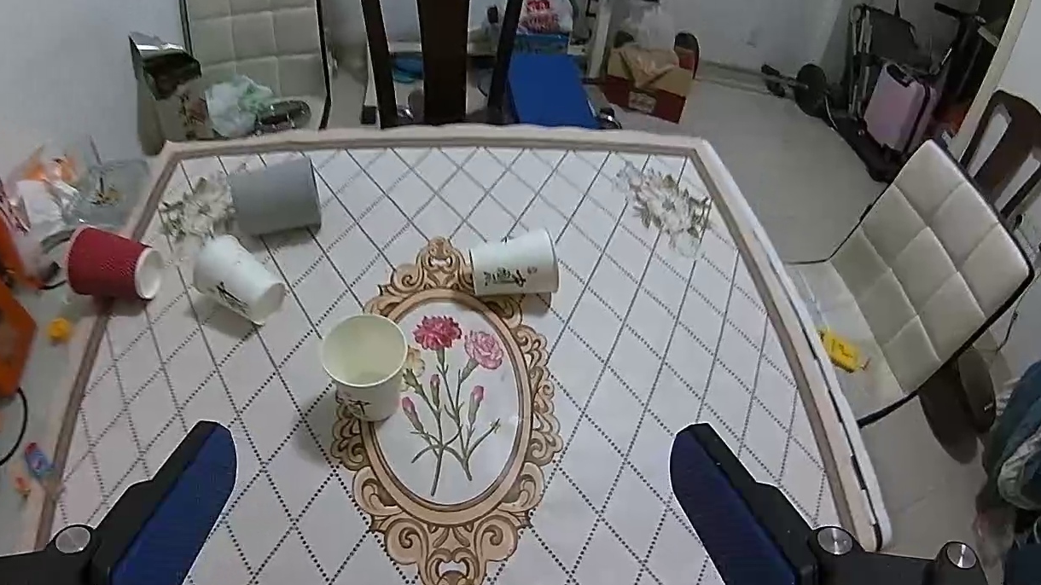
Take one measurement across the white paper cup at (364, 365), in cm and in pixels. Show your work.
True size ≈ 7.2 cm
Edges: (321, 358), (402, 373)
Apparent size = sqrt((402 - 321)^2 + (373 - 358)^2) = 82 px
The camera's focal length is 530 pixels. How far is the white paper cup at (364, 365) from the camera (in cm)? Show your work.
Distance from the camera = focal length * true size / apparent size = 530 * 7.2 / 82 = 46.5 cm
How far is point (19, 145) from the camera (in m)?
0.666
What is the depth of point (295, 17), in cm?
130.9
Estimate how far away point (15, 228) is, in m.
0.534
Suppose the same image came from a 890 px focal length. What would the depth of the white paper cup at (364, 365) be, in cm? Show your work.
Distance from the camera = focal length * true size / apparent size = 890 * 7.2 / 82 = 78.1 cm
